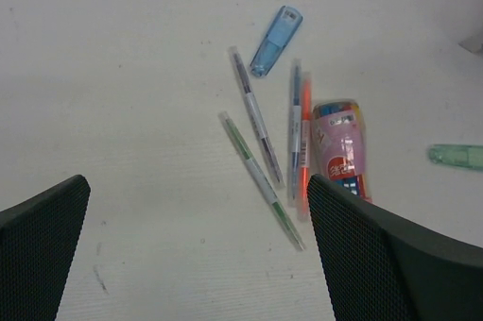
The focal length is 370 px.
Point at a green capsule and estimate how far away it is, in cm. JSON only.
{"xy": [470, 158], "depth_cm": 38.2}
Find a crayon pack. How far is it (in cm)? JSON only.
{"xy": [338, 145], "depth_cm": 33.6}
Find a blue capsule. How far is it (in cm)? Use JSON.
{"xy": [276, 41], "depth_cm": 38.2}
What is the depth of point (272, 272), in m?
0.346
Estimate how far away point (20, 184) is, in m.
0.336
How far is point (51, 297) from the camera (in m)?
0.117
